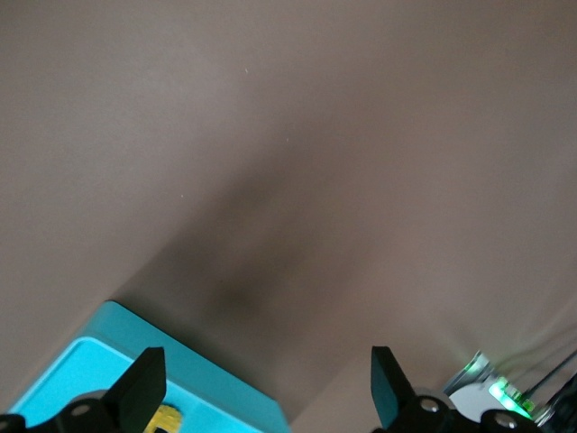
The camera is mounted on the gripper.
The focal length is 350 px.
[request] Is the yellow car at 165,418 more in the foreground than pixel 122,58? Answer yes or no.
[reply] no
[request] Pixel 38,161 is how far from the camera in meters? Number only.
[reply] 0.371
[request] Which one's further back, pixel 278,164 or pixel 540,118?
[reply] pixel 540,118
[request] Distance from the yellow car at 165,418 to pixel 519,115 in meters? Number only.
[reply] 0.669
[request] What's the z-distance of pixel 48,400 from the camera in meters? Number only.
[reply] 0.439
[request] What is the depth value of pixel 519,115 in meters? Number only.
[reply] 0.523
